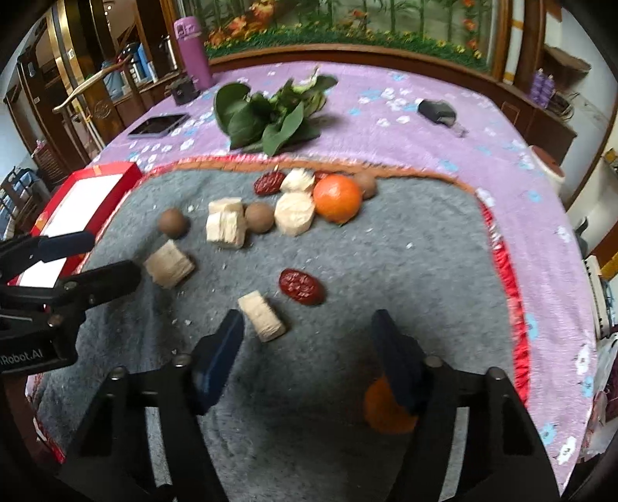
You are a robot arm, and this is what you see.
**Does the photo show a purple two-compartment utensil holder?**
no

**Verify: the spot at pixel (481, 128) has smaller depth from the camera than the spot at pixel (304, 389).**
no

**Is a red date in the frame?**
yes

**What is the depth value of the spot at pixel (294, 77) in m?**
0.417 m

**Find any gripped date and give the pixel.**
no gripped date in view

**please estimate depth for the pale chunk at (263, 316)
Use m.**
0.120 m

